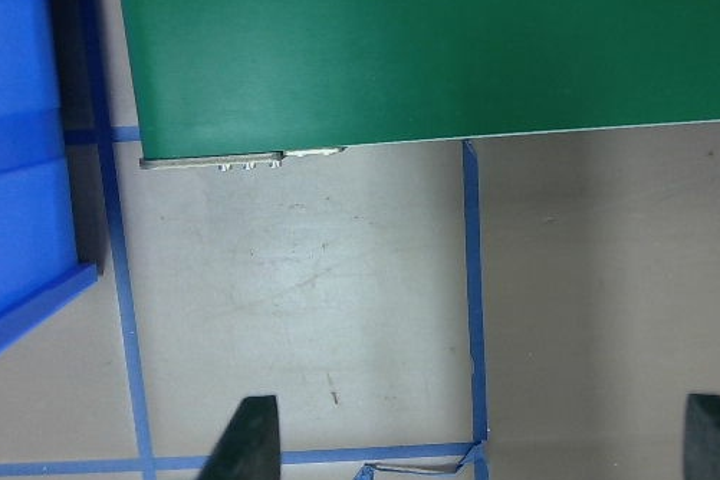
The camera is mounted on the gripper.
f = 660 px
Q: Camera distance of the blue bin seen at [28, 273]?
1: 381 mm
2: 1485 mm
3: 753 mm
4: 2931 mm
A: 1
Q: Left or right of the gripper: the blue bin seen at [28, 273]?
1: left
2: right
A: 1
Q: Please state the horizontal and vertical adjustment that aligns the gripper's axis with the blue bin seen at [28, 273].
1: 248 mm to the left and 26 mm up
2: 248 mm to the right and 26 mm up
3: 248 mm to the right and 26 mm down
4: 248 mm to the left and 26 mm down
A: 4
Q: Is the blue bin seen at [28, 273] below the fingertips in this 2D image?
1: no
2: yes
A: 1
